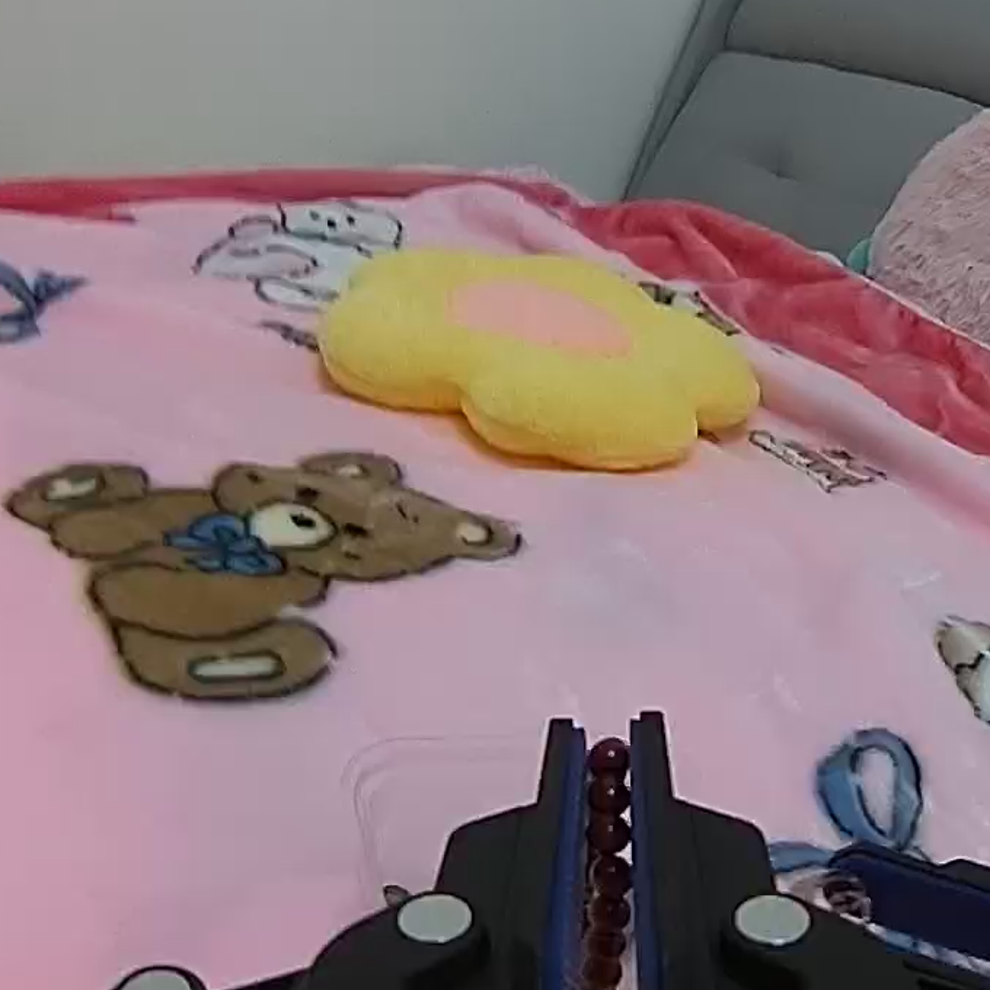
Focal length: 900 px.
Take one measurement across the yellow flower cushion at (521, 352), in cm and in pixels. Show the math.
Physical size ≈ 31.6 cm
Edges: (325, 317), (758, 395)
Apparent size = sqrt((758 - 325)^2 + (395 - 317)^2) = 440 px
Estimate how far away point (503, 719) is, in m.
0.34
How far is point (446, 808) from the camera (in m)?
0.29
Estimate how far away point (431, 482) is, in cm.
48.2
